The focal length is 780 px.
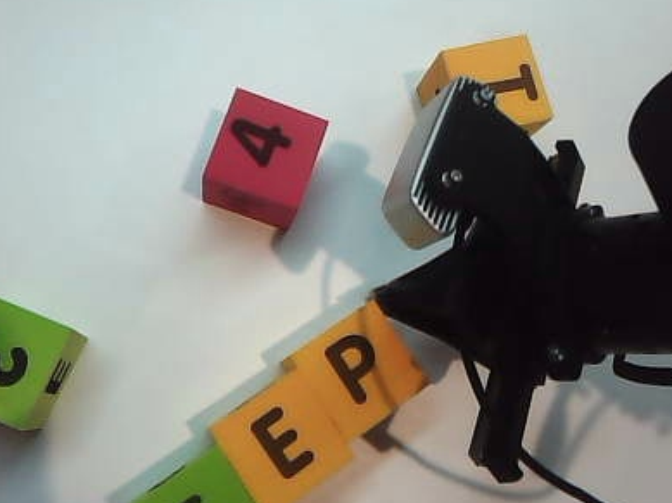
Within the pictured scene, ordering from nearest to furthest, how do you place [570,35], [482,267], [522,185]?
[522,185]
[482,267]
[570,35]

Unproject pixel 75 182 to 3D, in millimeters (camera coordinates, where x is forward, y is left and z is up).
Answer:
(423, 141, 37)

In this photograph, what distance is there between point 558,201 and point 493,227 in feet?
0.157

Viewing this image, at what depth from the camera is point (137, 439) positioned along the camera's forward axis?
0.402 m

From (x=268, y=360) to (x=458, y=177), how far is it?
181mm

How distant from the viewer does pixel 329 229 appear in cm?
44.2

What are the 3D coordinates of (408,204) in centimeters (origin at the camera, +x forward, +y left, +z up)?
(27.7, -2.6, 1.7)

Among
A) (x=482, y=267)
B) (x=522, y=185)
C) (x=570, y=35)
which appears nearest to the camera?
(x=522, y=185)

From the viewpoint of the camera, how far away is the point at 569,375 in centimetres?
32.8

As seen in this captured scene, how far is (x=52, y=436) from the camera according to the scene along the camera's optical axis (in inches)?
15.59

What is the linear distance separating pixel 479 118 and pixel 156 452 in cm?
23.7

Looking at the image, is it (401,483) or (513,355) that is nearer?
(513,355)

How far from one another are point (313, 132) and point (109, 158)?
117mm

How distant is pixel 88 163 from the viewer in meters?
0.426

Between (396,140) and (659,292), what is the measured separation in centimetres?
20.3

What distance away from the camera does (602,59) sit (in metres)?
0.493

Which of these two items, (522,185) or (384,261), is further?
(384,261)

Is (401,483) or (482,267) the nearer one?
(482,267)

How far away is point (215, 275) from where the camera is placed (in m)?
0.426

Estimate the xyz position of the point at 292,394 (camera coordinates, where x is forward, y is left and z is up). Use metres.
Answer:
(0.371, 0.020, -0.068)

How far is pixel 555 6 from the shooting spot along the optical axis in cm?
49.5

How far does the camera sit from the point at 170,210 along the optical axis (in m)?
0.428

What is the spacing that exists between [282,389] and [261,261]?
8.7cm
